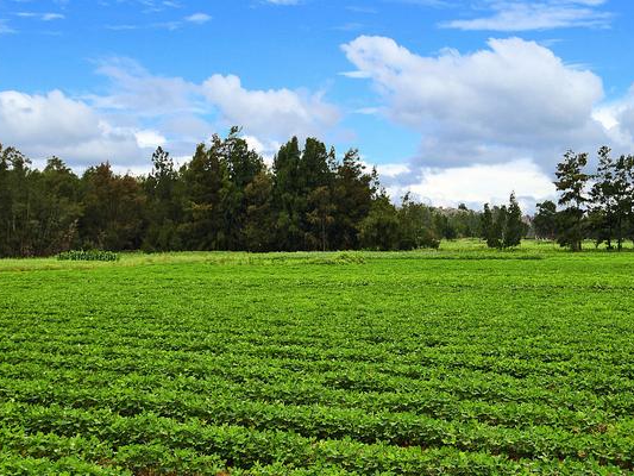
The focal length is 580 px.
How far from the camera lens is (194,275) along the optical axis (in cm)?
4247

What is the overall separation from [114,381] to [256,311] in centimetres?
1126

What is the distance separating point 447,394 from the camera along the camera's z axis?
1148 cm

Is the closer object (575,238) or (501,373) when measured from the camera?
(501,373)

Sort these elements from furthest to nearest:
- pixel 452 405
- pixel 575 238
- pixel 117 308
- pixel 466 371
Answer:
pixel 575 238 > pixel 117 308 > pixel 466 371 > pixel 452 405

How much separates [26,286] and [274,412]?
29949mm

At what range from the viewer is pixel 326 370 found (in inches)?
553

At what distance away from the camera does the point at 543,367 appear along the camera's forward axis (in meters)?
13.9

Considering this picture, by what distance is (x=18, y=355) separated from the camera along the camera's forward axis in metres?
15.5

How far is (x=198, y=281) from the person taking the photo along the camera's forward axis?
37.8 metres

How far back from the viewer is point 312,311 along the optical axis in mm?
23752

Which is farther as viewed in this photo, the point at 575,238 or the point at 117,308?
the point at 575,238

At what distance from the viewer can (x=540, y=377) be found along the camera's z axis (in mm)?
12971

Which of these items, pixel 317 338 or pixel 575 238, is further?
pixel 575 238

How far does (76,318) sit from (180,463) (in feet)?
50.3

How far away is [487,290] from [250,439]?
967 inches

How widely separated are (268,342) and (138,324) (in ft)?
18.6

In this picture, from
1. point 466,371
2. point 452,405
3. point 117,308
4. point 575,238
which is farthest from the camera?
point 575,238

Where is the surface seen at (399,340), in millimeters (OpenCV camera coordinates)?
(2484, 3115, 17404)

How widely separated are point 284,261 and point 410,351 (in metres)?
43.8

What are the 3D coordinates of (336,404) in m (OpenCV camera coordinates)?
(0.37, 3.20, 11.11)

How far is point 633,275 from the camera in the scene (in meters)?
38.4

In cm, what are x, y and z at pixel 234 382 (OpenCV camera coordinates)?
(-183, 322, 1285)
